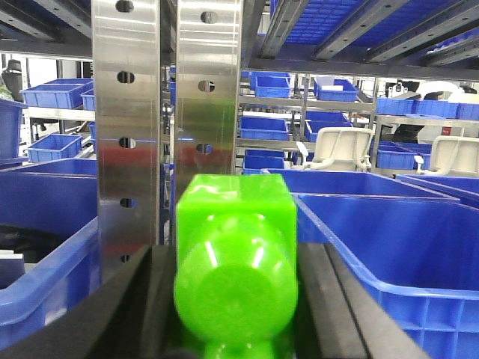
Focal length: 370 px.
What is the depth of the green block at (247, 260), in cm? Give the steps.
True size ≈ 3.0 cm
Edges: (177, 262), (296, 260)
Size in pixels = √((296 − 177)² + (262 − 260)²) = 119 px
Distance = focal length × true size ÷ size in pixels = 370 × 3.0 ÷ 119 = 9.3 cm
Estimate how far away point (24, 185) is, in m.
0.667
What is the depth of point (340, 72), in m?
1.037
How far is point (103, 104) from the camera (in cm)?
25.9
